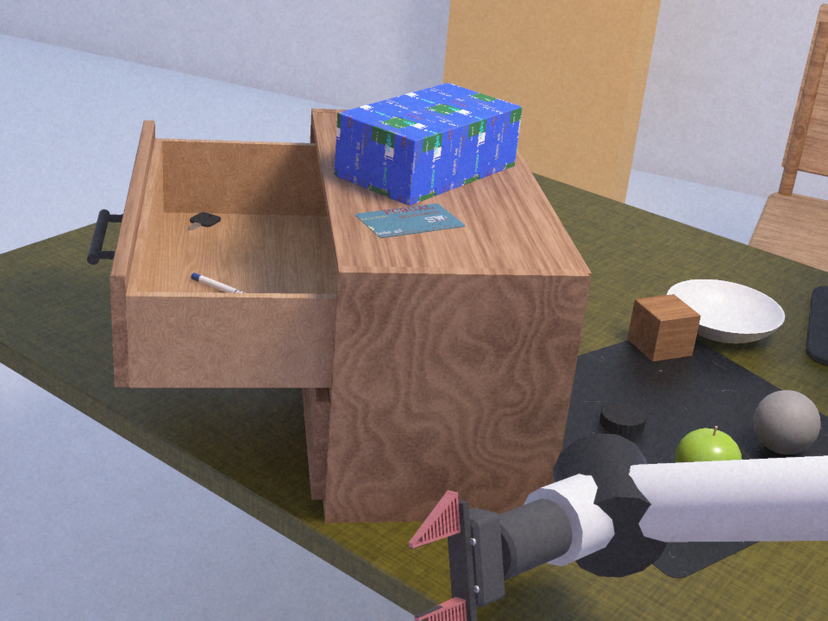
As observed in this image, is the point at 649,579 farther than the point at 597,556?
Yes

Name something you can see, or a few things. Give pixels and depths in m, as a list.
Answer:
- key (203,220): 1.292 m
- ball (787,422): 1.183 m

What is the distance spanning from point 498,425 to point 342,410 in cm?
14.0

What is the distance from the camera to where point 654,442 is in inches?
48.07

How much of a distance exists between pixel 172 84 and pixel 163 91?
9.9cm

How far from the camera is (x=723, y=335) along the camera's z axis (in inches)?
54.70

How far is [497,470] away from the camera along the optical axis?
3.470 feet

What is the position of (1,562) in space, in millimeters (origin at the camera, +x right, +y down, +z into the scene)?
(-679, 415, 1919)

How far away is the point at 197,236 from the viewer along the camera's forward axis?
1261 mm

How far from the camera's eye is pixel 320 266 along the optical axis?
4.007 ft

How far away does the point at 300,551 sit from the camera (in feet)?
6.58

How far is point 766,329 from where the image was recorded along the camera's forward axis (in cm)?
144.4

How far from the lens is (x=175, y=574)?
1928 mm

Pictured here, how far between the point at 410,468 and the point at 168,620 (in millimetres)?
943

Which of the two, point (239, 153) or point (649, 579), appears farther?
point (239, 153)

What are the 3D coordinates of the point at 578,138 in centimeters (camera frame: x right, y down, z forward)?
(45.6, -47.8, 323.7)

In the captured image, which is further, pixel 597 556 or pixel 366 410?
pixel 366 410

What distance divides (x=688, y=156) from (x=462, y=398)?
2.92 metres
